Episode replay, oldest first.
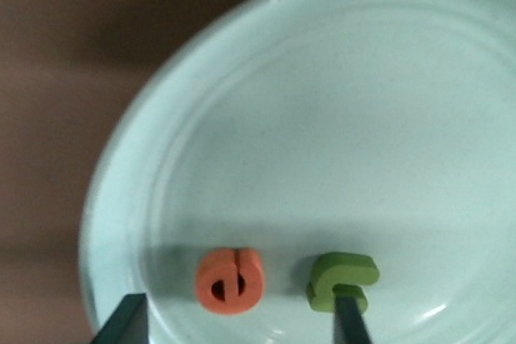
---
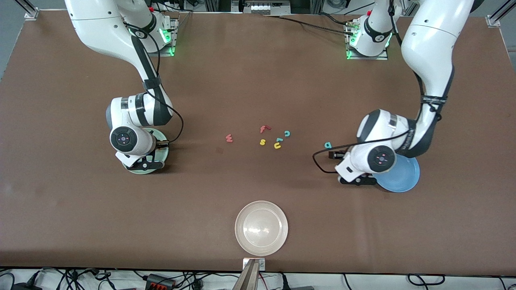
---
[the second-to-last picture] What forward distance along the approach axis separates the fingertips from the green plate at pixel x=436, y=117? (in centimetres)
Approximately 1 cm
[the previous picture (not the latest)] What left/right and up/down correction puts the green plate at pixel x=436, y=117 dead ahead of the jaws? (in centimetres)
Right: 7 cm / up: 7 cm
